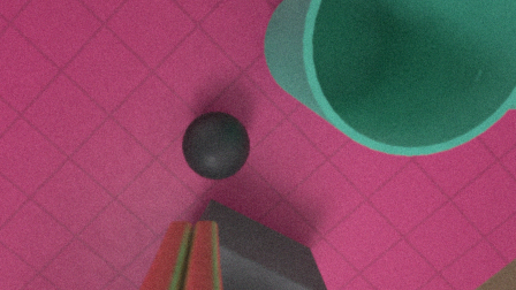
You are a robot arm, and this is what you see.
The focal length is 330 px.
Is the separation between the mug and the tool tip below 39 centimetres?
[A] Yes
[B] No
[A]
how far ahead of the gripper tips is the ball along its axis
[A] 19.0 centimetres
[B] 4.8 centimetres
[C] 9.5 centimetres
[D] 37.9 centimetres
[C]
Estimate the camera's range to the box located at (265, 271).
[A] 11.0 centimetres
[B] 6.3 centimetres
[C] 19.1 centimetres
[C]
